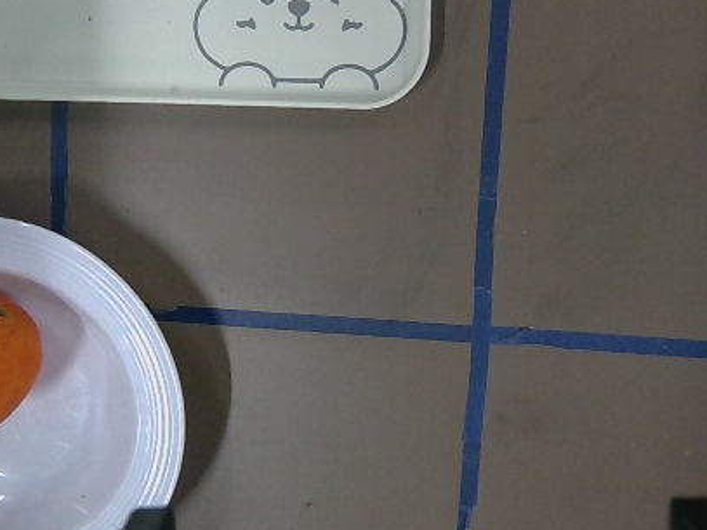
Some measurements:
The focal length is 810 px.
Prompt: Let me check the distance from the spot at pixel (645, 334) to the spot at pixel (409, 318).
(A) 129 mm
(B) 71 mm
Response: A

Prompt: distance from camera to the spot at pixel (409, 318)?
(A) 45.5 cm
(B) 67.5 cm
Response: A

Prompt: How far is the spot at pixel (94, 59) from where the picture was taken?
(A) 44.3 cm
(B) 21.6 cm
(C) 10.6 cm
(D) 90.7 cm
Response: A

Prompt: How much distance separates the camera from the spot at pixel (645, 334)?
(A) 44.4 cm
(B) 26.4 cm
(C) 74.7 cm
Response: A

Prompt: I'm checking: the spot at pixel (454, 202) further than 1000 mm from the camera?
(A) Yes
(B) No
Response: B

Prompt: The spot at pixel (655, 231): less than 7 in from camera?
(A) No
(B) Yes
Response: A

